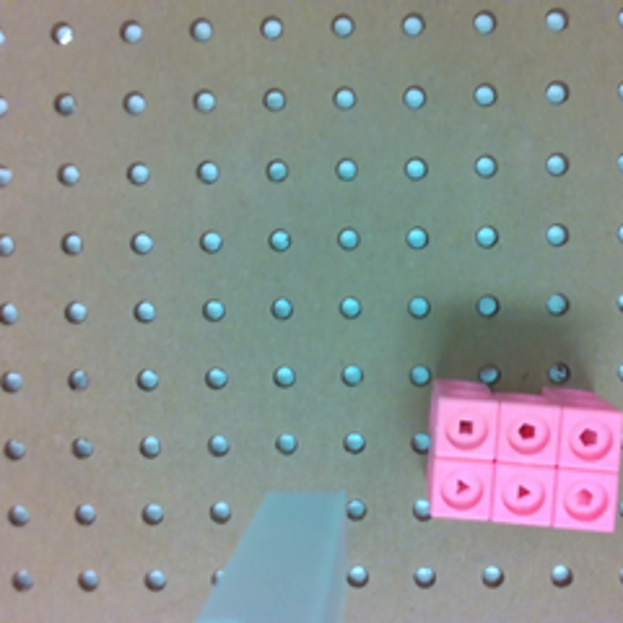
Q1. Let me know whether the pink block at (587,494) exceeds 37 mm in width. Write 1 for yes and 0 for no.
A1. 0

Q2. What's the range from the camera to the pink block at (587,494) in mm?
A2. Close to 259 mm.

